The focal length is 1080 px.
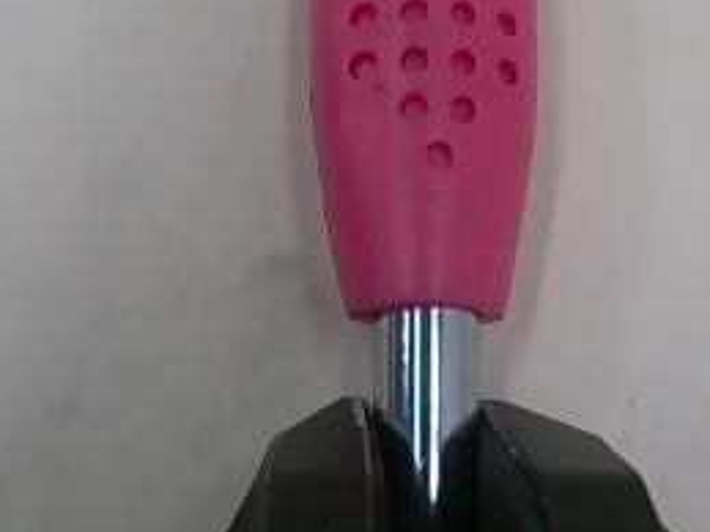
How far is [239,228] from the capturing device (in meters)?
0.112

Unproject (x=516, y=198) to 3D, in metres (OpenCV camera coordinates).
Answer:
(0.015, -0.006, 0.102)

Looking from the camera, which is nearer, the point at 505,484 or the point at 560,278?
the point at 505,484

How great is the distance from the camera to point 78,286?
0.361 feet

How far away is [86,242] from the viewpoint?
0.111 meters

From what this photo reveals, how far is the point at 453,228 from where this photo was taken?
9.8 cm

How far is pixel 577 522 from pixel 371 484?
1.5 centimetres

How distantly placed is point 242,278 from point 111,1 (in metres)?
0.034

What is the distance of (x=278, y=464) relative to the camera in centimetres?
8.1

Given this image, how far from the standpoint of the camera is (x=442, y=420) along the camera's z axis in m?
0.094

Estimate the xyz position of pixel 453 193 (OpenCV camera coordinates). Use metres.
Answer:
(0.009, -0.006, 0.098)

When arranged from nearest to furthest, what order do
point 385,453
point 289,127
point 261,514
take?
point 261,514 < point 385,453 < point 289,127

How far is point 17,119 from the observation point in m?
0.114

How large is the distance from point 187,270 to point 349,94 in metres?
0.025

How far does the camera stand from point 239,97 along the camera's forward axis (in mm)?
116

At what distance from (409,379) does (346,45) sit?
0.105ft

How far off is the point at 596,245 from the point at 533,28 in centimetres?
2.4

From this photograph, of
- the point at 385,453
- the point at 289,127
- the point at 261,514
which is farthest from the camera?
the point at 289,127

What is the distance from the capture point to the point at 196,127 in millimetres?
115

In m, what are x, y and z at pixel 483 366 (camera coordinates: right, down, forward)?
(0.013, 0.010, 0.110)

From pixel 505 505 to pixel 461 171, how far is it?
0.033 m

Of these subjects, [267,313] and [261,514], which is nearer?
[261,514]
